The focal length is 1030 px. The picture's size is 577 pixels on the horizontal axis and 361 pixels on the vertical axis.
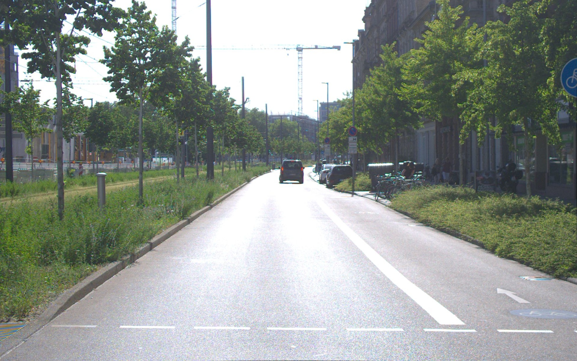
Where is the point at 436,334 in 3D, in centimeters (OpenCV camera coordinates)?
(138, 145, 950)

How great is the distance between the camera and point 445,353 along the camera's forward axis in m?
8.56

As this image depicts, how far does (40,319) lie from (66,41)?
7622 mm

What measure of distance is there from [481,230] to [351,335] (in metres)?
12.9

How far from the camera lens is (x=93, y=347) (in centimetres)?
852

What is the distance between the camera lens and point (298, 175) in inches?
3118

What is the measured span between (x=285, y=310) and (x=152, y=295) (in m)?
1.75

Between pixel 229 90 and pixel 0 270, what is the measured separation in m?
45.7

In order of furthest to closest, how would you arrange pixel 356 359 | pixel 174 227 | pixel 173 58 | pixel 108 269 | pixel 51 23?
pixel 173 58 → pixel 174 227 → pixel 51 23 → pixel 108 269 → pixel 356 359

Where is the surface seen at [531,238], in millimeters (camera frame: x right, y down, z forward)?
(4329, 1071, 18182)

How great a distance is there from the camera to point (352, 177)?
214 feet

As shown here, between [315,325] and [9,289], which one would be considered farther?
[9,289]

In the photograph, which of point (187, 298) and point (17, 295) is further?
point (187, 298)

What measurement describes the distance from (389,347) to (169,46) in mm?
18127

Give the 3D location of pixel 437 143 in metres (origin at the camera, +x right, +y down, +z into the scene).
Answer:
(11.27, -2.52, 77.19)

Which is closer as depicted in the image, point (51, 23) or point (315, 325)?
point (315, 325)

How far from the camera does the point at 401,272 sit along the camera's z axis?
15.2 metres

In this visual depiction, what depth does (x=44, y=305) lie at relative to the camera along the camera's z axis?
10.5 m

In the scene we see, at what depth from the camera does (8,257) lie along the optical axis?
12.3m

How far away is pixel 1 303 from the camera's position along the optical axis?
10.2 meters

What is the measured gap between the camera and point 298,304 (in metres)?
11.3

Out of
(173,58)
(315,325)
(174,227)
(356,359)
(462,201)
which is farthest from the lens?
(462,201)

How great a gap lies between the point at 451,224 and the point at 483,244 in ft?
13.6
